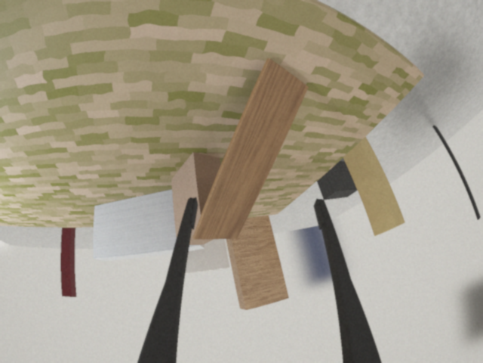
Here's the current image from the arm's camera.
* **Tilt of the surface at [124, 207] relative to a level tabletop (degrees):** 90
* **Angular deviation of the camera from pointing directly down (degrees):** 64
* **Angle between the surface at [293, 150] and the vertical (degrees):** 90
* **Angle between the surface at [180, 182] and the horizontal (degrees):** 90
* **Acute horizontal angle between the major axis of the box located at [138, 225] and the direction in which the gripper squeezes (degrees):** 4
